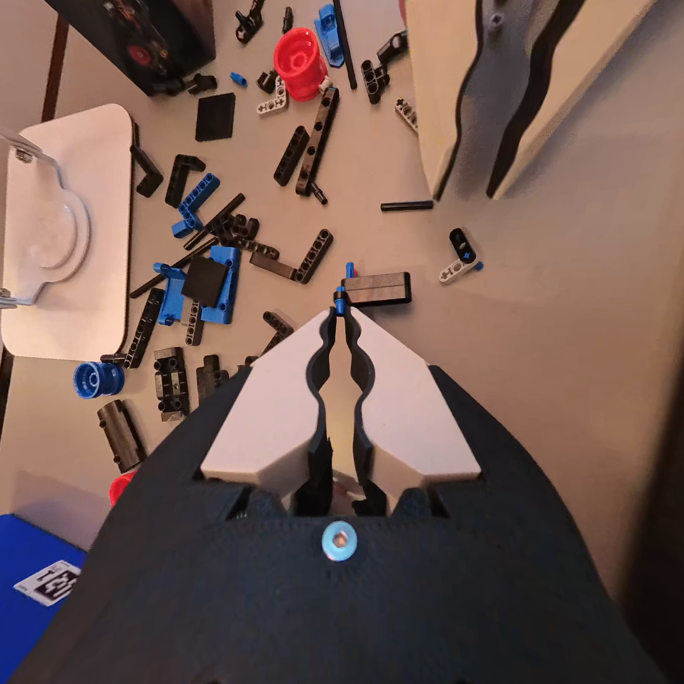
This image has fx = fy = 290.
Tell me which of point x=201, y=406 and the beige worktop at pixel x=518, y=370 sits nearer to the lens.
point x=201, y=406
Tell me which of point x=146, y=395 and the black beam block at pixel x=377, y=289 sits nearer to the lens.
black beam block at pixel x=377, y=289
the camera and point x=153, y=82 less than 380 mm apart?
yes
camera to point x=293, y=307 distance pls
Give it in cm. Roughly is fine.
20
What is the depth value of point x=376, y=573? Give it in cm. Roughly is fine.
5
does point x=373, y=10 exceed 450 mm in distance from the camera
no
